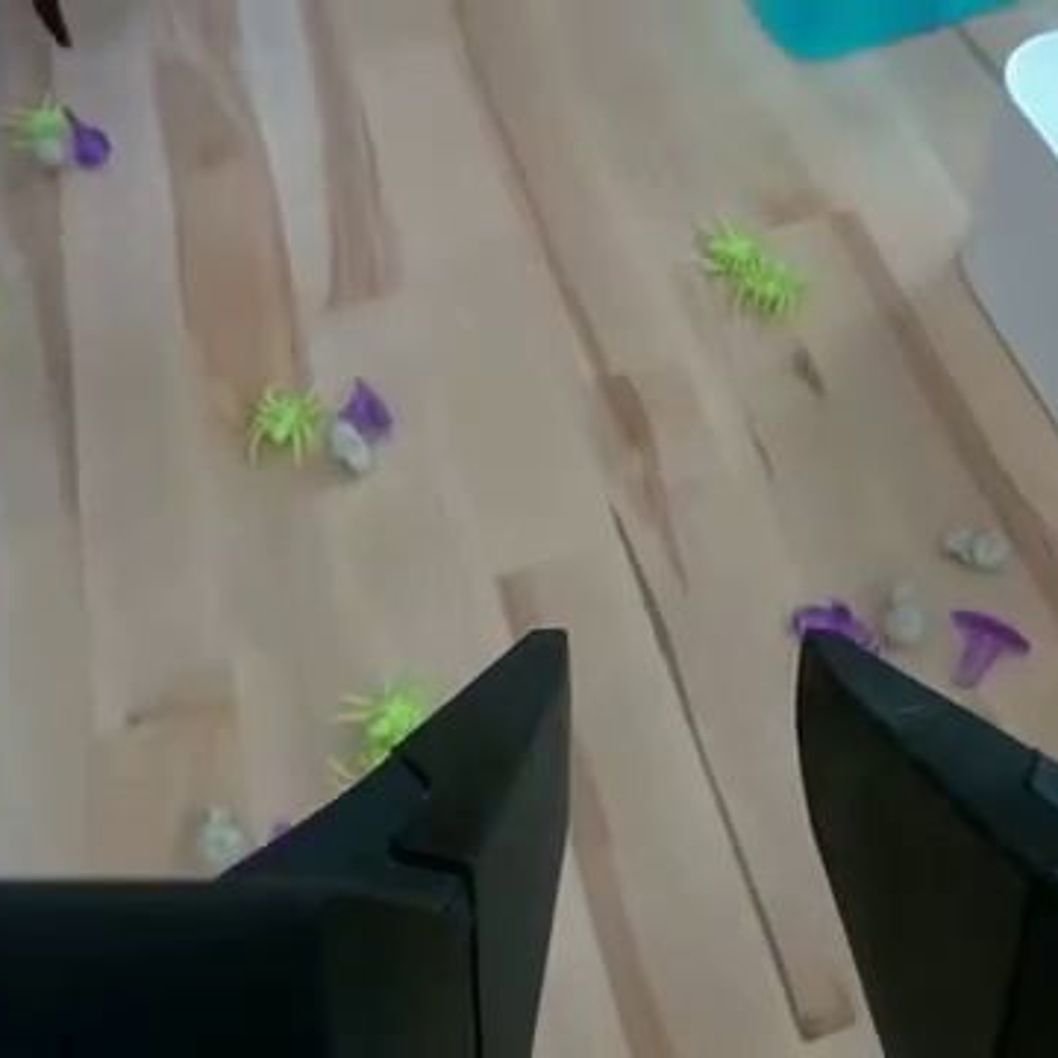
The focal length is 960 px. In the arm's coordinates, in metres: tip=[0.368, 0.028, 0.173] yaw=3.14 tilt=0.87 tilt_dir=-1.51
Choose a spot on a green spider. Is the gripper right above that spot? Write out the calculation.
Green spider: pixel (289, 424)
Spot straight below the gripper: (705, 899)
Error right in the picture ≈ -0.139 m
Error up in the picture ≈ 0.158 m
Picture right, in the arm's axes = (cos(yaw), sin(yaw)) = (cos(3.14), sin(3.14)) = (-1.000, 0.002)
Picture up, in the arm's axes = (-sin(yaw), cos(yaw)) = (-0.002, -1.000)
Move = error right × picture right + error up × picture up = -0.139 × (-1.000, 0.002) + 0.158 × (-0.002, -1.000) = (0.139, -0.158) m
Goal = tip + move = (0.368, 0.028) + (0.139, -0.158) = (0.507, -0.130) m
Distance to move = √(0.139² + (-0.158)²) = 0.210 m
Lined up (within 0.02 m)? 0.210 ≥ 0.02, so no
